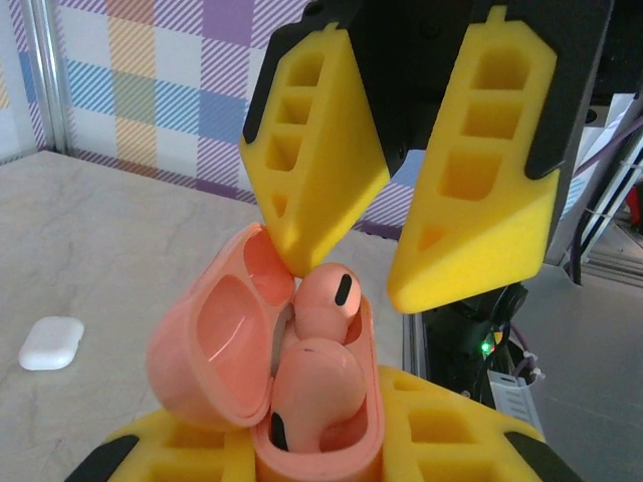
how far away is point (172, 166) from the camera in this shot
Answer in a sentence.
The depth of point (172, 166) is 0.806 meters.
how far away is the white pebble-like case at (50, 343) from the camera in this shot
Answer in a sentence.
The depth of the white pebble-like case at (50, 343) is 0.365 meters.
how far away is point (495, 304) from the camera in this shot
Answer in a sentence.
The depth of point (495, 304) is 0.402 meters.
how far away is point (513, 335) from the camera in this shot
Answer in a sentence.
The depth of point (513, 335) is 0.532 meters.
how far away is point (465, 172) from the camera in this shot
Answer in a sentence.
The depth of point (465, 172) is 0.083 meters.
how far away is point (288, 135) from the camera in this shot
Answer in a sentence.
The depth of point (288, 135) is 0.102 meters.
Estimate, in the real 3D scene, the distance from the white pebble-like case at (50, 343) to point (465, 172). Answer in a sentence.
The estimated distance from point (465, 172) to the white pebble-like case at (50, 343) is 0.411 meters.
